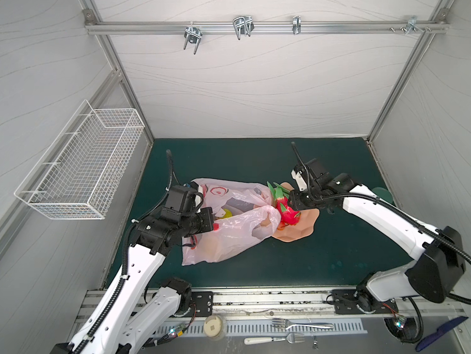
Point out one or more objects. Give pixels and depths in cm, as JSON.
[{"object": "white handled fork", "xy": [293, 337], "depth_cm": 69.9}, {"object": "silver fork", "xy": [287, 324], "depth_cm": 69.9}, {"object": "white wire basket", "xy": [94, 151], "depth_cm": 75.9}, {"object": "black round fan", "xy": [404, 328], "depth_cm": 73.4}]
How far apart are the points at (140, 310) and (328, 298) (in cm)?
54.4
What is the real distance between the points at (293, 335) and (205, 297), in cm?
29.6
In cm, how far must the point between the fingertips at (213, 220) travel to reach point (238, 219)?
8.9
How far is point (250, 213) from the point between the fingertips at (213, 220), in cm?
12.5
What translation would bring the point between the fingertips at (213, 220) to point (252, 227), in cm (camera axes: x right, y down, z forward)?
12.4, 1.0, -4.1
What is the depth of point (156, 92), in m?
1.06
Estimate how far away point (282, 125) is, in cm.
122.9
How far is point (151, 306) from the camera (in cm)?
56.3
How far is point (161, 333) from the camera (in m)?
0.70
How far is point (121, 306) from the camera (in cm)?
40.6
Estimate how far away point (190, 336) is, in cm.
70.0
